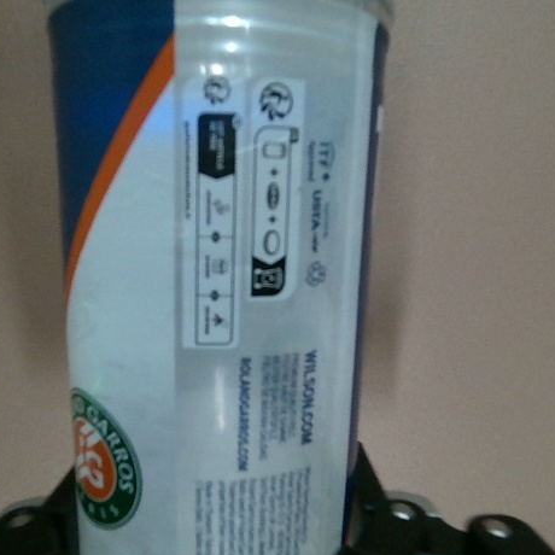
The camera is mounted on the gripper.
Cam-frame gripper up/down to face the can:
Up.
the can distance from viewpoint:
7.5 centimetres.
